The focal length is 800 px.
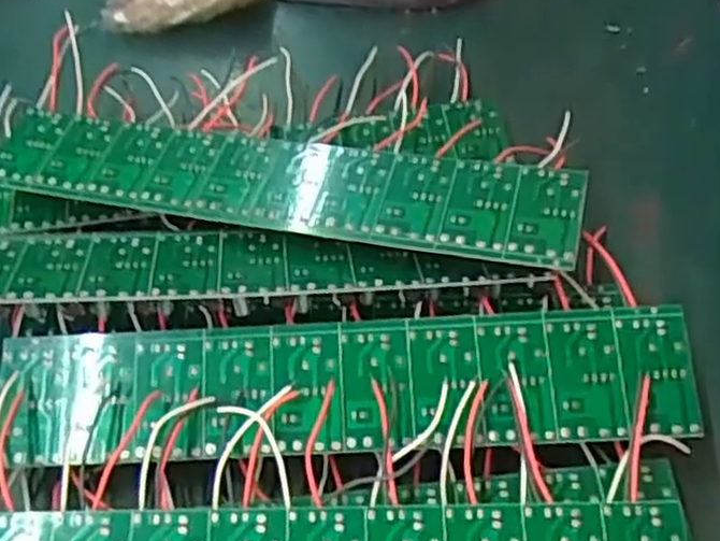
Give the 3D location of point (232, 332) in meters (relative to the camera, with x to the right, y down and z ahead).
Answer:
(-0.038, 0.019, 0.237)

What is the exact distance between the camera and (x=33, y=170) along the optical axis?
0.901ft

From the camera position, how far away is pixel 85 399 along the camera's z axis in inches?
9.09

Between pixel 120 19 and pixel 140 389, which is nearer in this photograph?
pixel 140 389

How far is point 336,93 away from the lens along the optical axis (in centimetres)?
33.0

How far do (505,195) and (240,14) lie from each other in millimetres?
173

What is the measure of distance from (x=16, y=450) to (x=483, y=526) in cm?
13.3

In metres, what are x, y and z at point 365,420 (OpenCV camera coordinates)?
(0.002, 0.043, 0.227)

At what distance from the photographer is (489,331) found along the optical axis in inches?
9.25

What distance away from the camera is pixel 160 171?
0.270m

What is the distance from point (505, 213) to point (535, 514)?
0.088 m

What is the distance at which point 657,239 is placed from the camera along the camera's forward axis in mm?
282

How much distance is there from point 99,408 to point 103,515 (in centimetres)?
3.6

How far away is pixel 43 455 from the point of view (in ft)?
0.740

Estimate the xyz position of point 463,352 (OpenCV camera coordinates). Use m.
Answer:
(0.030, 0.024, 0.233)

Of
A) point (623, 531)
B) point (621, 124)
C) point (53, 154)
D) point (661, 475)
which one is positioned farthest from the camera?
point (621, 124)

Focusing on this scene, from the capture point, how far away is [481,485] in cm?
22.4

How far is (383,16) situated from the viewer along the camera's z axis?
352 mm

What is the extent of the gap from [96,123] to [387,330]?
0.137 meters

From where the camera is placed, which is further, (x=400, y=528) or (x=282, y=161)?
(x=282, y=161)

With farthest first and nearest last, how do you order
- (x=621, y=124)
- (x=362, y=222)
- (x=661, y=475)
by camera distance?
(x=621, y=124) → (x=362, y=222) → (x=661, y=475)

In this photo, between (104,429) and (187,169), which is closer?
(104,429)
